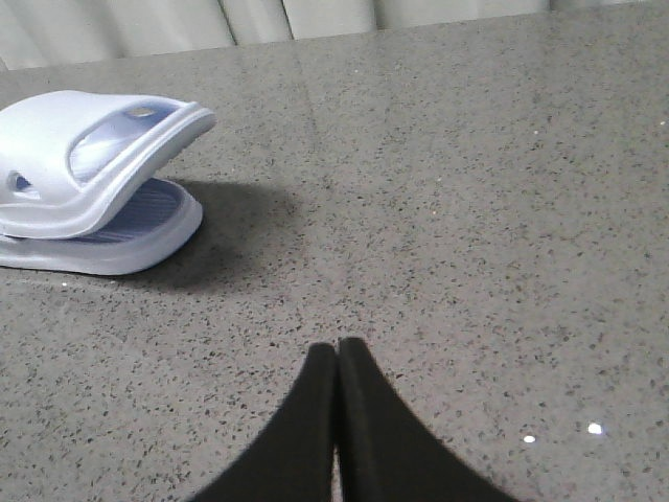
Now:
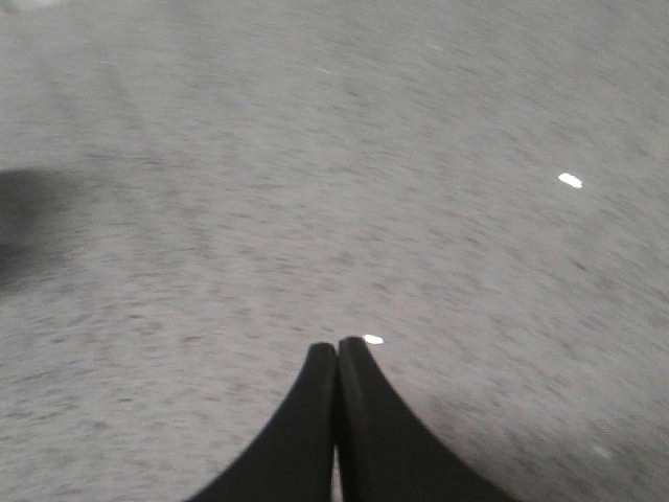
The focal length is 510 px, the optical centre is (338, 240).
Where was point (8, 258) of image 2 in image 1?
[234, 261]
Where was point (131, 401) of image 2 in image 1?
hidden
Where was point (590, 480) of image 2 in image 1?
out of view
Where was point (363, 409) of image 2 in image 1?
on the gripper
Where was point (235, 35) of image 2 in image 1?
[443, 84]
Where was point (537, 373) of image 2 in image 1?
out of view
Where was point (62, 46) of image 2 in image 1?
[282, 80]
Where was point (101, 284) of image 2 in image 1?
[314, 299]
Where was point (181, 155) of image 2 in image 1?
[388, 191]
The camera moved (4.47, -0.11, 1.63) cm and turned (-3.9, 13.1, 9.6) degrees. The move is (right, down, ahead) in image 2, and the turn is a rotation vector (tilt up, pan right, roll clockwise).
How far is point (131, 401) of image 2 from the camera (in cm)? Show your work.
Same point in image 1: hidden, so can't triangulate
Depth by eye ≈ 20.8 cm
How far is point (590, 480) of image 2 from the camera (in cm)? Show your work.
Same point in image 1: out of view, so can't triangulate
Depth by eye ≈ 16.2 cm
